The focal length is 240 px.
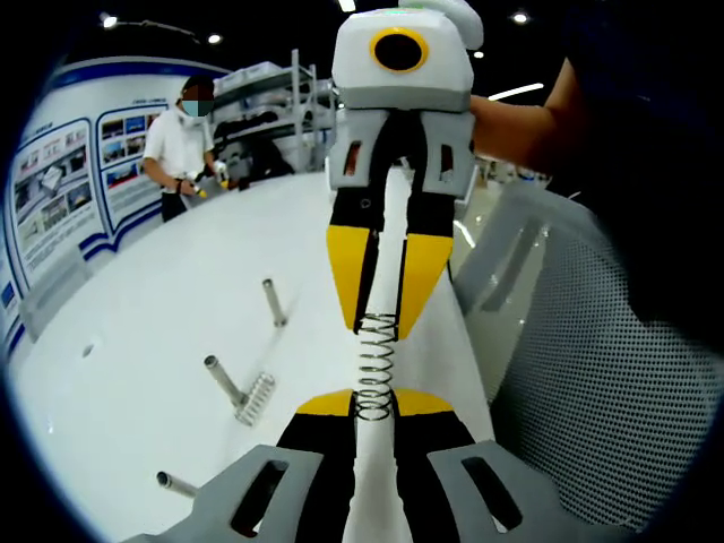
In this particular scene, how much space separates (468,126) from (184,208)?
1.461 meters

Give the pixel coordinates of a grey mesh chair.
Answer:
[588,341]

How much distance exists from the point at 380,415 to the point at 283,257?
32.6 centimetres

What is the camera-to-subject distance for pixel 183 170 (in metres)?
0.942

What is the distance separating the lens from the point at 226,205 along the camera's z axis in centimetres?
89.9

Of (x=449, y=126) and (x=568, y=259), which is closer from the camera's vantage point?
(x=449, y=126)

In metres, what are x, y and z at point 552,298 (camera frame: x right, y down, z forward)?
(0.164, 0.019, 0.166)

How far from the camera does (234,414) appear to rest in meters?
0.160

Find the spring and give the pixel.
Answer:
(373,367)

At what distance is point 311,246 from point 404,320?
374 mm

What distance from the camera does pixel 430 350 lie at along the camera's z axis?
0.223m

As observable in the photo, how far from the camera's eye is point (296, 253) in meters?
0.417

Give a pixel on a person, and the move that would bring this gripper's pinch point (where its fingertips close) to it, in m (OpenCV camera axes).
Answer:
(182, 140), offset (-1.042, -0.823, 0.759)

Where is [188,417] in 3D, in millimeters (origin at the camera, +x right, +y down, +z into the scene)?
(-166, 130, 146)

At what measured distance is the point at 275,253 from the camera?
0.425 m

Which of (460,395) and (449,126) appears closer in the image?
(449,126)

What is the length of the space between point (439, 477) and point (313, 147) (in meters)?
2.547

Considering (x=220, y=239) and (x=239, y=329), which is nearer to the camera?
(x=239, y=329)

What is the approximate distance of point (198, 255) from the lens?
0.454 m

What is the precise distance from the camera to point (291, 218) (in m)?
0.606
